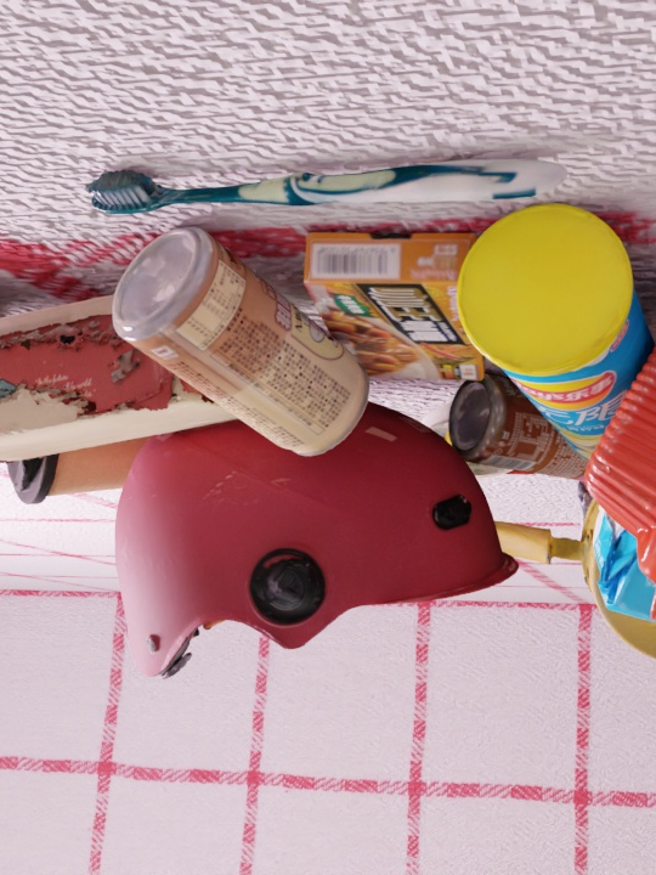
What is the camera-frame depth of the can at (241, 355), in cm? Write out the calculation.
Edges: (130, 263), (359, 421)
True size across the line of sight ≈ 12.8 cm
Size in the image = sqrt((359 - 130)^2 + (421 - 263)^2) = 278 px
Focal length ≈ 1110 px
Distance from the camera = focal length * true size / size in the image = 1110 * 12.8 / 278 = 51.1 cm
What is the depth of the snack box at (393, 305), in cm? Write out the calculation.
Edges: (305, 240), (474, 239)
True size across the line of sight ≈ 8.3 cm
Size in the image = sqrt((474 - 305)^2 + (240 - 239)^2) = 169 px
Distance from the camera = focal length * true size / size in the image = 1110 * 8.3 / 169 = 54.5 cm
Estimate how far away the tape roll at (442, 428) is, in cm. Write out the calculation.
Edges: (432, 409), (498, 476)
True size across the line of sight ≈ 6.7 cm
Size in the image = sqrt((498 - 432)^2 + (476 - 409)^2) = 94 px
Distance from the camera = focal length * true size / size in the image = 1110 * 6.7 / 94 = 79.1 cm
